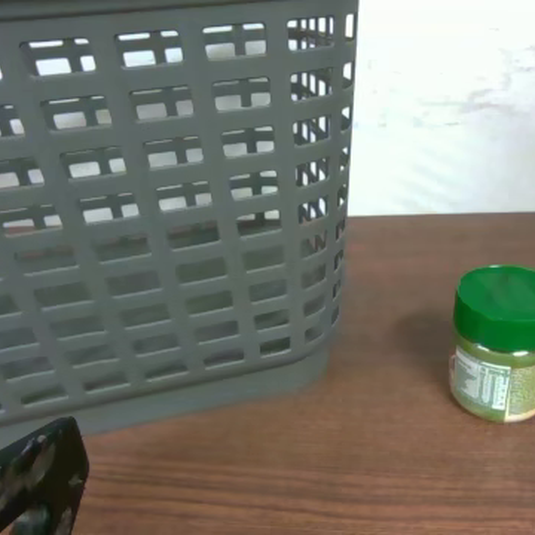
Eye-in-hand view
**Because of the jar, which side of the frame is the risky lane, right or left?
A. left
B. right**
B. right

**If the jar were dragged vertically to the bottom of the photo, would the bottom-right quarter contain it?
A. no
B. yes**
B. yes

